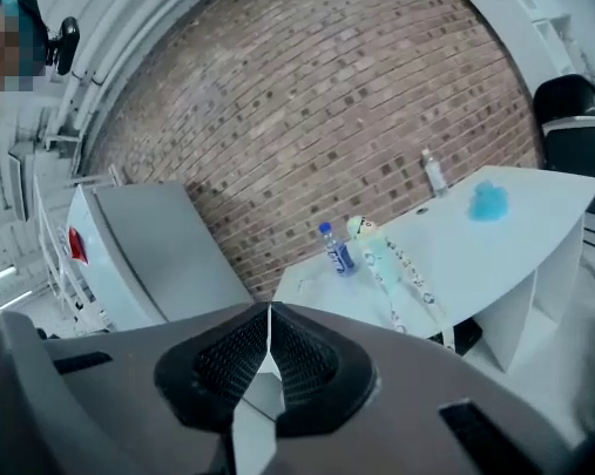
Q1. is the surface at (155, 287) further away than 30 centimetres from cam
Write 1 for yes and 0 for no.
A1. 1

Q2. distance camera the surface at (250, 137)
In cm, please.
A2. Depth: 76.9 centimetres.

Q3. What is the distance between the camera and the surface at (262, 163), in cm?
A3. I'd say 81.1 centimetres.

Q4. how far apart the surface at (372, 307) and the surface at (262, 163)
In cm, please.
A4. roughly 75.2 centimetres

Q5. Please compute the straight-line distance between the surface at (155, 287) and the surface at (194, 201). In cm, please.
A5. They're about 60.0 centimetres apart.

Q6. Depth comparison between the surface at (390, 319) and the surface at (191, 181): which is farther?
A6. My answer is the surface at (191, 181).

